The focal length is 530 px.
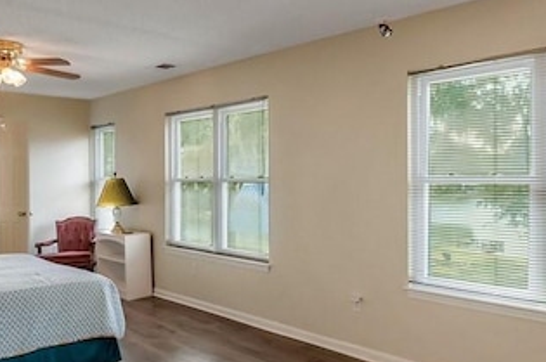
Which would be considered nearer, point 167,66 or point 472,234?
point 472,234

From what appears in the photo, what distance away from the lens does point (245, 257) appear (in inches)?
200

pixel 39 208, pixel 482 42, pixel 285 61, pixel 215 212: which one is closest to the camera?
pixel 482 42

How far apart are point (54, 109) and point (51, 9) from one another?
3816 millimetres

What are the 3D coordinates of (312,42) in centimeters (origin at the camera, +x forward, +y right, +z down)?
(430, 34, -113)

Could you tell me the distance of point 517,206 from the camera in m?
3.03

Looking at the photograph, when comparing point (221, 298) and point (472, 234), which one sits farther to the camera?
point (221, 298)

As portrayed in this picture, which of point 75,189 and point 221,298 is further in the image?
point 75,189

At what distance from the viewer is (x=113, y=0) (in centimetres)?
342

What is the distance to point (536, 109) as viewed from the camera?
2.91m

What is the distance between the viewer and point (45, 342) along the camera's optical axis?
3670 millimetres

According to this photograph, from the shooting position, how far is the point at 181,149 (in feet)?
19.9

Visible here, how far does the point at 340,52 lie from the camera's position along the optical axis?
4.07 meters

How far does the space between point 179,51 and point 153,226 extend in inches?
93.9

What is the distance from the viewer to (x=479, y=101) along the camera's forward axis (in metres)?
3.23

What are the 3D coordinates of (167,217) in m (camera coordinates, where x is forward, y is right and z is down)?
(6.11, -1.15, 0.41)

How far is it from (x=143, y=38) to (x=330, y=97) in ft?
5.04

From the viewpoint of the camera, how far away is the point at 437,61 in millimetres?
3387

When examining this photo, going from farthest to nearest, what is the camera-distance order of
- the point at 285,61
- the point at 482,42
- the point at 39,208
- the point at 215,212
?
the point at 39,208 → the point at 215,212 → the point at 285,61 → the point at 482,42

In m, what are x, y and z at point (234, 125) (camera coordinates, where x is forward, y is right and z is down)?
(5.32, -0.35, -0.55)

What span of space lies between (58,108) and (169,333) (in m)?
3.83

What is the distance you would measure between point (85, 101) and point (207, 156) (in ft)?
8.74

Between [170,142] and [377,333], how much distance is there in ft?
11.0
